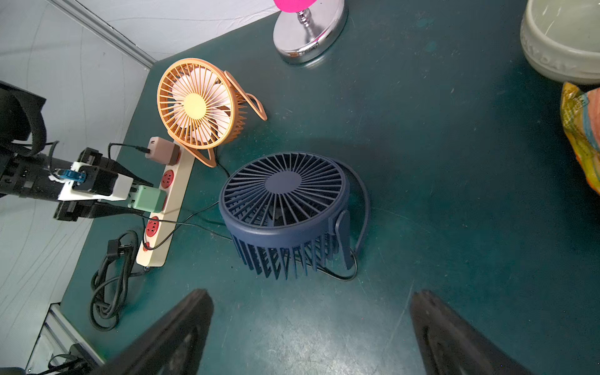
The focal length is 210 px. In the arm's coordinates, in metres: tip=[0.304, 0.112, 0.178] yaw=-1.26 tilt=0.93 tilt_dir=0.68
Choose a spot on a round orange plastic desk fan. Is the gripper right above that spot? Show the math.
Round orange plastic desk fan: at (203, 99)
Going straight down, the gripper lands at: (373, 286)
Error right in the picture ≈ -0.227 m
Error up in the picture ≈ 0.259 m
Picture right, in the arm's axes = (cos(yaw), sin(yaw)) = (cos(-1.26), sin(-1.26)) = (0.306, -0.952)
Picture up, in the arm's axes = (-sin(yaw), cos(yaw)) = (0.952, 0.306)
Move = error right × picture right + error up × picture up = -0.227 × (0.306, -0.952) + 0.259 × (0.952, 0.306) = (0.177, 0.295) m
New position = tip + move = (0.304, 0.112) + (0.177, 0.295) = (0.481, 0.407) m
Distance to move = √(0.177² + 0.295²) = 0.344 m
Lined up (within 0.02 m)? 0.344 ≥ 0.02, so no
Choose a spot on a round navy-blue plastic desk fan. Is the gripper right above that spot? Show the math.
Round navy-blue plastic desk fan: at (284, 197)
Going straight down, the gripper lands at: (373, 286)
Error right in the picture ≈ -0.054 m
Error up in the picture ≈ 0.074 m
Picture right, in the arm's axes = (cos(yaw), sin(yaw)) = (cos(-1.26), sin(-1.26)) = (0.306, -0.952)
Picture up, in the arm's axes = (-sin(yaw), cos(yaw)) = (0.952, 0.306)
Move = error right × picture right + error up × picture up = -0.054 × (0.306, -0.952) + 0.074 × (0.952, 0.306) = (0.054, 0.074) m
New position = tip + move = (0.304, 0.112) + (0.054, 0.074) = (0.358, 0.186) m
Distance to move = √(0.054² + 0.074²) = 0.092 m
Lined up (within 0.02 m)? 0.092 ≥ 0.02, so no
